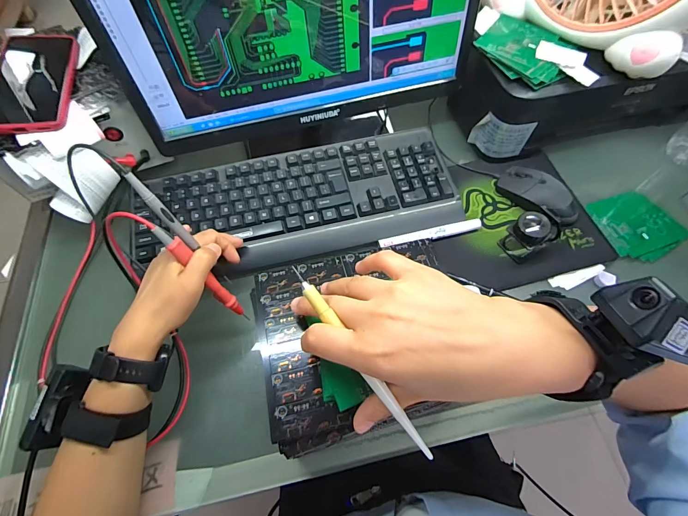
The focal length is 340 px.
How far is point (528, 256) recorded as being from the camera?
1.472 feet

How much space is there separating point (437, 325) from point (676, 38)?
465 mm

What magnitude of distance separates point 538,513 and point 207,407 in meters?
0.55

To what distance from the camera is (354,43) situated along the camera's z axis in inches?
16.44

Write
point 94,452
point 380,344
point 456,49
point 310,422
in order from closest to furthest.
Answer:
point 380,344 → point 310,422 → point 94,452 → point 456,49

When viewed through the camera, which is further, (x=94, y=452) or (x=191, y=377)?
(x=191, y=377)

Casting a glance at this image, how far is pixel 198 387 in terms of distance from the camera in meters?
0.37

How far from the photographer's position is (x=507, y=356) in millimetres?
180

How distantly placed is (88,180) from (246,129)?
0.22 m

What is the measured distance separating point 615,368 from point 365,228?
307 mm

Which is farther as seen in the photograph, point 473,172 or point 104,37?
point 473,172

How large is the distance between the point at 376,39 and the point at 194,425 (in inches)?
19.39

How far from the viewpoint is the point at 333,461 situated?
1.137 ft

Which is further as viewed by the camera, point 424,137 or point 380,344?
point 424,137

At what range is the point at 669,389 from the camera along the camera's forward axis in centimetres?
23.7

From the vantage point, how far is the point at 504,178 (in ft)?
1.63

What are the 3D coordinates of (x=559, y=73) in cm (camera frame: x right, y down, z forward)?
(27.1, -23.2, 42.6)

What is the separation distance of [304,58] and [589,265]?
449 mm

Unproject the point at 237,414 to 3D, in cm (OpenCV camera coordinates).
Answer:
(-11.5, 16.9, 36.7)

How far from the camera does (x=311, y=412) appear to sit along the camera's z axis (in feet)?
0.83

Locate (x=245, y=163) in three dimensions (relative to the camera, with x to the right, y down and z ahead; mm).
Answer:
(-136, -131, 471)

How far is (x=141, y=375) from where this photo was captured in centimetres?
29.8

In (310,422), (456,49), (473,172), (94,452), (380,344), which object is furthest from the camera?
(473,172)
